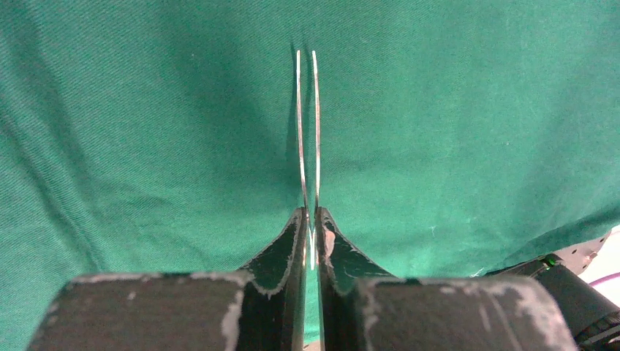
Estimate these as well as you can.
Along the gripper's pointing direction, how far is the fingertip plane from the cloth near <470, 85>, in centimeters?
5.6 centimeters

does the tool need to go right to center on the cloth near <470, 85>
yes

